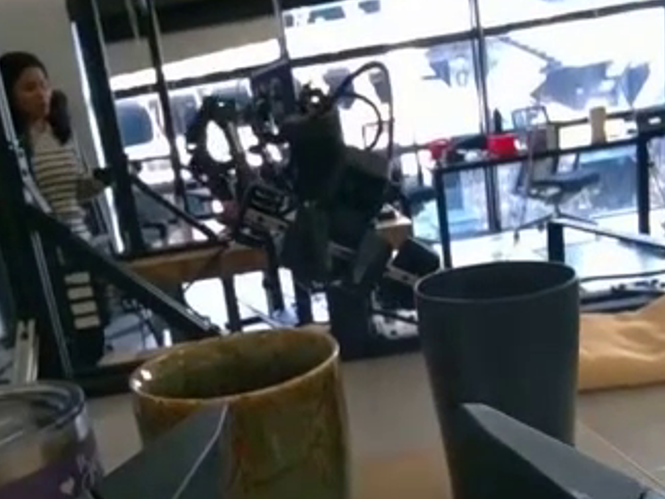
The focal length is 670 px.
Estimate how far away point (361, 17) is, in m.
4.916
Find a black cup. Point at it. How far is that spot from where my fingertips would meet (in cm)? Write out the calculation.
Where the fingertips would meet: pixel (362, 434), depth ≈ 10.9 cm
Black cup: pixel (498, 309), depth ≈ 29.5 cm
Forward = object depth - fingertip depth = 29.5 - 10.9 = 18.6 cm
Right of the fingertips ≈ 7.8 cm
Down from the fingertips ≈ -2.3 cm
Distance = sqrt(forward^2 + right^2 + down^2) = sqrt(18.6^2 + 7.8^2 + (-2.3)^2) = 20.3 cm
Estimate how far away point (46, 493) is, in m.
0.284
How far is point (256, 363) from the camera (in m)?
0.339
